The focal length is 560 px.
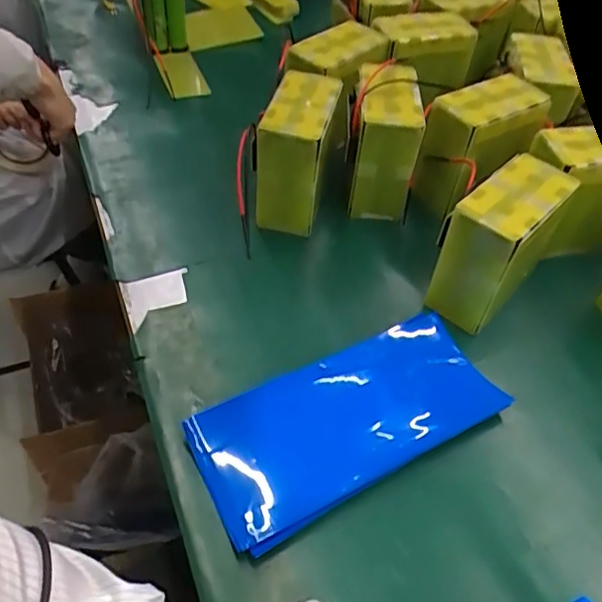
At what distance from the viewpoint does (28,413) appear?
1.472 meters

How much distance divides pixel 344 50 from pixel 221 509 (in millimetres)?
617

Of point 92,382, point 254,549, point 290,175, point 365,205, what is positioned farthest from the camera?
point 92,382

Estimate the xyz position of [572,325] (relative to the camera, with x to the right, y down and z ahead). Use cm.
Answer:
(32.6, 2.9, 67.6)

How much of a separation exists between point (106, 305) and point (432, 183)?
659 millimetres

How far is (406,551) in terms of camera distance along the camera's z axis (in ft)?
1.518

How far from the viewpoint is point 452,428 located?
52.7 centimetres

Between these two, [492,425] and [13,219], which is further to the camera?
[13,219]

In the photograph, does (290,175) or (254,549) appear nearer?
(254,549)

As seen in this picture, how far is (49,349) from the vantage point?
108.1 centimetres

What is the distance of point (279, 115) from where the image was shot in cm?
64.1

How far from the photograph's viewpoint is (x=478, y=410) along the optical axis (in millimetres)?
538

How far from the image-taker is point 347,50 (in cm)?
78.6

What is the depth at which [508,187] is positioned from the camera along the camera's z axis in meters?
0.581

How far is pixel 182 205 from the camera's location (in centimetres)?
73.3

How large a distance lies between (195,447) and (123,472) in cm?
47.9

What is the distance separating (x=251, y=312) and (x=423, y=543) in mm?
320

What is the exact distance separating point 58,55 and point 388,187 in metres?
0.655

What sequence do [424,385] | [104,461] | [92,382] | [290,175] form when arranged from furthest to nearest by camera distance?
[92,382] > [104,461] > [290,175] > [424,385]

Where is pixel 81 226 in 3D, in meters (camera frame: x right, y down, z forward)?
(-0.379, -0.129, 0.974)

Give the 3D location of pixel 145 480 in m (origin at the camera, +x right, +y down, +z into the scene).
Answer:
(-0.261, 0.300, 0.943)

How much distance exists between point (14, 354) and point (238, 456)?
886mm

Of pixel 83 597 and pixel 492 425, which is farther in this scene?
pixel 492 425
